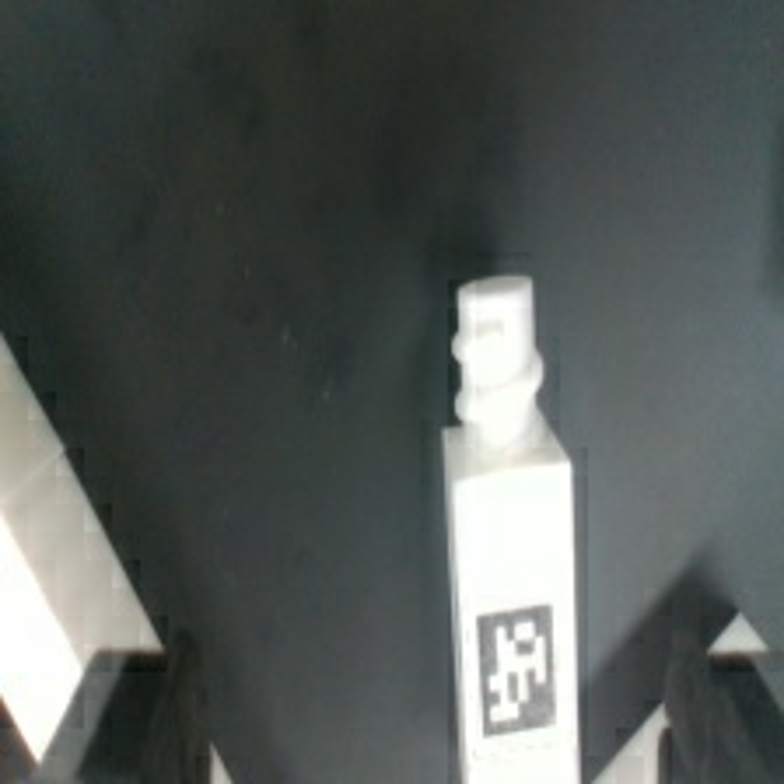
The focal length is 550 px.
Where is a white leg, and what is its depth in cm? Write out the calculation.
Position in the image: (512, 561)
Edge pixels: (450, 532), (573, 529)
Size in pixels = √((573 - 450)² + (532 - 529)²) = 123 px
Physical size ≈ 3.2 cm
Depth = focal length · physical size / size in pixels = 550 · 3.2 / 123 = 14.3 cm
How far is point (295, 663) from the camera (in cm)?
17.6
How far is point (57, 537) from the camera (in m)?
0.156
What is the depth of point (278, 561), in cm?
17.2
